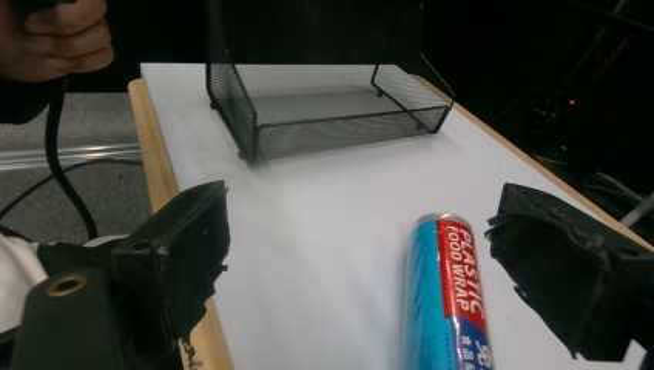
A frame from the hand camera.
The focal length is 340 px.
Which is the far one, the spot at pixel column 259, row 210 or the roll located at column 448, row 293? Tell me briefly. The spot at pixel column 259, row 210 is deeper.
Find out if the spot at pixel column 258, row 326 is farther than 10 centimeters from the camera
Yes or no? yes
Does the spot at pixel column 104, row 281 sit beyond the 2.8 centimeters mark from the camera? Yes or no? yes
Next: the spot at pixel column 165, row 127 or the spot at pixel column 279, row 316, which is closer to the camera? Tell me briefly. Looks like the spot at pixel column 279, row 316.
please estimate depth for the spot at pixel column 293, row 304
[cm] Tell me briefly. About 27.0 centimeters.
